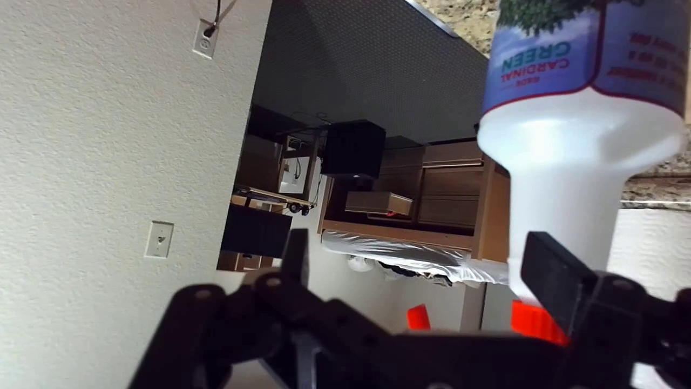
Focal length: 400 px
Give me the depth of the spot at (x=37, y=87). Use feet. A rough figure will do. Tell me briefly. Roughly 3 ft.
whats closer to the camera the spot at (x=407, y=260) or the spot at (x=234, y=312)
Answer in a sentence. That's the spot at (x=234, y=312).
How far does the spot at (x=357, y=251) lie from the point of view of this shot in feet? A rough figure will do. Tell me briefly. Depth: 12 ft.
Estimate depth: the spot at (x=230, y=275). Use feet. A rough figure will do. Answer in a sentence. I'd estimate 12 ft.
